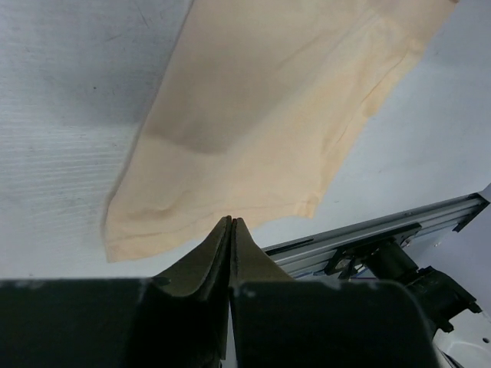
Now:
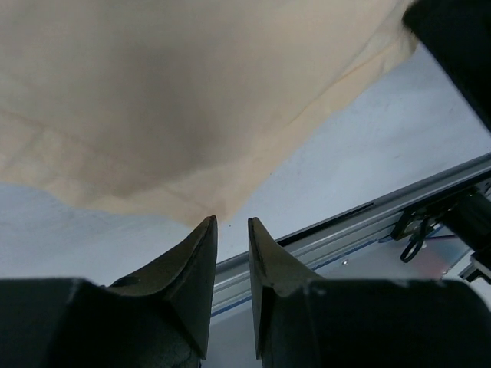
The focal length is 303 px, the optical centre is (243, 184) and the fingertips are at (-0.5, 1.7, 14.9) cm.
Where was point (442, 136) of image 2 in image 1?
[373, 191]
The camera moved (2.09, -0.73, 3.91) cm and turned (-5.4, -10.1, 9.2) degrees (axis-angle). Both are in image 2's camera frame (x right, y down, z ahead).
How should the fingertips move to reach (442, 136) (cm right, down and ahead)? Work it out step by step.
Same point in image 1: (373, 191)
Lens distortion: small
Without the rotation = (373, 191) rotated by (5.4, 10.1, -9.2) degrees = (440, 134)
Parallax in x = 440 - 442 = -2 px, too small to triangulate
Depth by eye ≈ 28.0 cm
Right of the camera ≈ 18.7 cm
Down from the camera ≈ -4.6 cm
Offset = (right, down, depth) - fingertips = (18.7, -4.6, 28.0) - (-0.5, 1.7, 14.9) = (19.2, -6.3, 13.1) cm
Between the fingers? no
